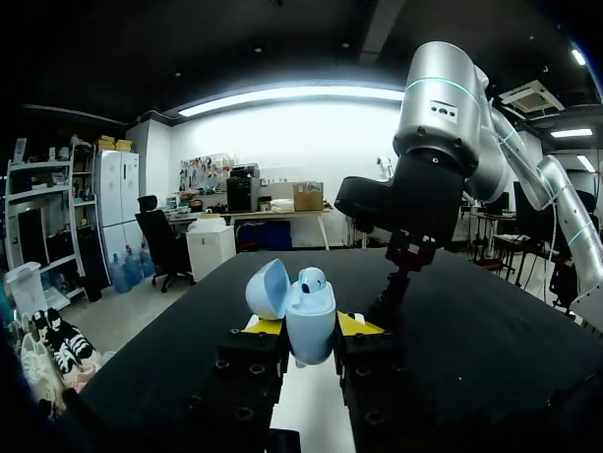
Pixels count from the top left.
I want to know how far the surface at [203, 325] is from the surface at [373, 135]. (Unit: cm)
329 cm
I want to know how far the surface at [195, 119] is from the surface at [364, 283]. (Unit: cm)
400 cm
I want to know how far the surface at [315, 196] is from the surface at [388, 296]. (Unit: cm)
233 cm
